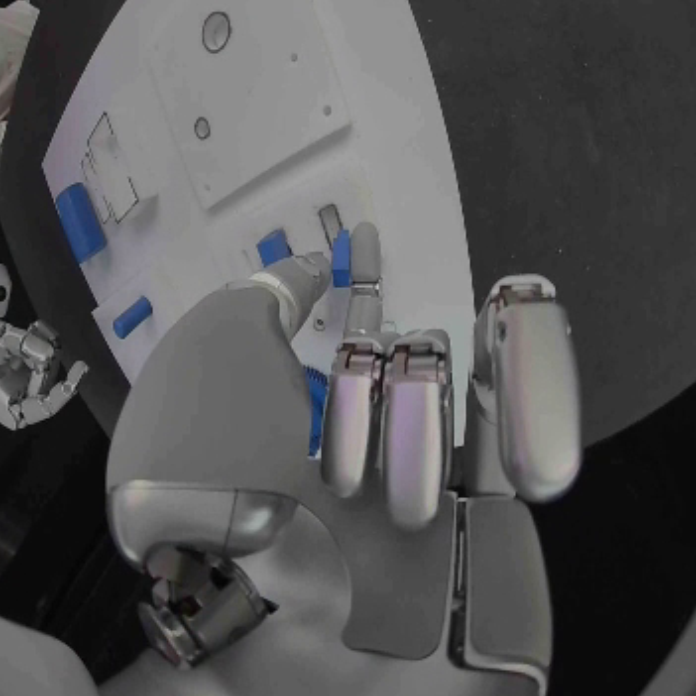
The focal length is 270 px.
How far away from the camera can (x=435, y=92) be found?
11.4cm

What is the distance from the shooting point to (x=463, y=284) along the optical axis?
165 mm

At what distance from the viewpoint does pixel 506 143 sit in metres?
0.125

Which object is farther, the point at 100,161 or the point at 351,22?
the point at 100,161

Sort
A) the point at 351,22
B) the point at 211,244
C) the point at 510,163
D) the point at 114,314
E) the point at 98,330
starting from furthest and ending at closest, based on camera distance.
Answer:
the point at 98,330 → the point at 114,314 → the point at 211,244 → the point at 510,163 → the point at 351,22

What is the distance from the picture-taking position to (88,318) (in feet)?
0.862

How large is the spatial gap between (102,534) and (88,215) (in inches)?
45.32

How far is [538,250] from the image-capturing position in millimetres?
151

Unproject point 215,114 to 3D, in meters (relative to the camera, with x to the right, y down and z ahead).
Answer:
(-0.079, -0.114, 0.124)

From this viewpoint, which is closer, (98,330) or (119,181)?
(119,181)

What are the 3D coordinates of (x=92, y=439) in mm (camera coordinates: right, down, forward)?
(-1076, 363, 793)

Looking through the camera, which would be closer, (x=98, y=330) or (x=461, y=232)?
(x=461, y=232)

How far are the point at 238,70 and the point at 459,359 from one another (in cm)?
21.3

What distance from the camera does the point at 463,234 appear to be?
0.492 feet

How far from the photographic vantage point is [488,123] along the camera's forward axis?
121 mm

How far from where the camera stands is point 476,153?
131 mm

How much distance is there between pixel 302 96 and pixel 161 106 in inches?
4.43

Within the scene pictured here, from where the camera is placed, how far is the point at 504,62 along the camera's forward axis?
10.2 centimetres

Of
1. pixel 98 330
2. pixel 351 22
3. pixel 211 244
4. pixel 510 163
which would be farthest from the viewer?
pixel 98 330

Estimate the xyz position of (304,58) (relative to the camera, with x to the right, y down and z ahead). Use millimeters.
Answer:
(-19, -123, 107)

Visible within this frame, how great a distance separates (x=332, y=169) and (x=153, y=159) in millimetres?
144

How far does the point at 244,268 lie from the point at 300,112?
0.093 metres

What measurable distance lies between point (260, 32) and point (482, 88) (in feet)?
0.422
